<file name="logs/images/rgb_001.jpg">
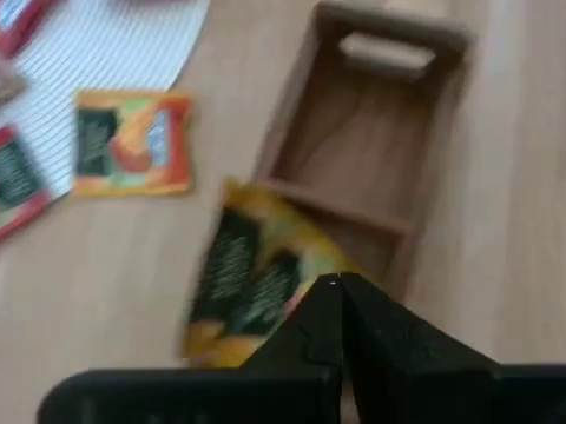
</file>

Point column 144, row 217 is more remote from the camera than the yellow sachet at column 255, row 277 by 5.8 cm.
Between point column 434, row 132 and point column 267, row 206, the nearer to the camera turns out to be point column 267, row 206.
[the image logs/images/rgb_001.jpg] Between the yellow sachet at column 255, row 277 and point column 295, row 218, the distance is 3.1 cm.
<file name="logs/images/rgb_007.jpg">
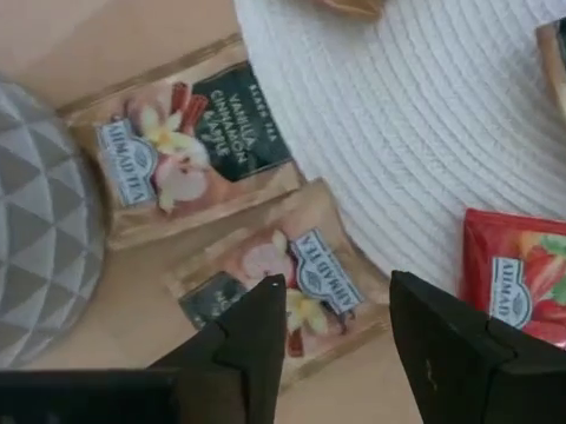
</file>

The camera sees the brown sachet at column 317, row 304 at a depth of 14.1 cm.
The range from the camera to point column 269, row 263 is 14.3 cm.
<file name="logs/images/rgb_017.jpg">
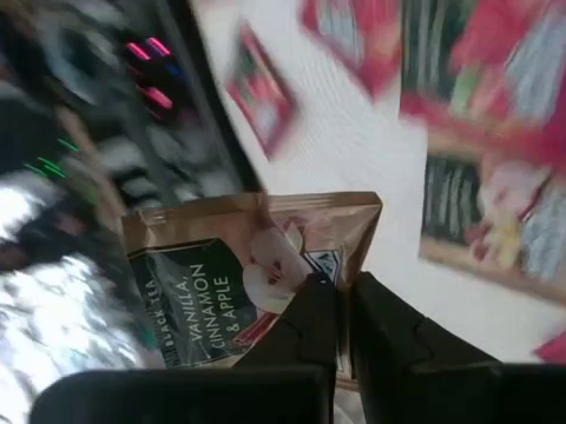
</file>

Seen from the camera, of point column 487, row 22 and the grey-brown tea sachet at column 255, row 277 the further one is point column 487, row 22.
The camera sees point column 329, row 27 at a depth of 18.6 cm.
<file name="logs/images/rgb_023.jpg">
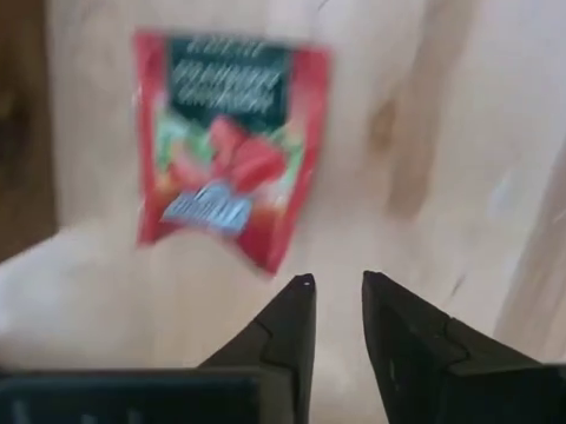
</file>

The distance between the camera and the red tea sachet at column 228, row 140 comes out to 13.3 cm.
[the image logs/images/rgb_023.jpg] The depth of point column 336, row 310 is 15.3 cm.
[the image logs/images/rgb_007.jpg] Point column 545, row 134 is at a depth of 13.4 cm.
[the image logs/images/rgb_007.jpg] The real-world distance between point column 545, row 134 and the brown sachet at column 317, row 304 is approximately 10.4 cm.
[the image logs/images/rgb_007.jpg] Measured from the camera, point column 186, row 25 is 14.9 cm away.
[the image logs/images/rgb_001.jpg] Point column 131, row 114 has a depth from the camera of 22.6 cm.
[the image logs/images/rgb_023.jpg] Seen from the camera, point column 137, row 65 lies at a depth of 13.4 cm.
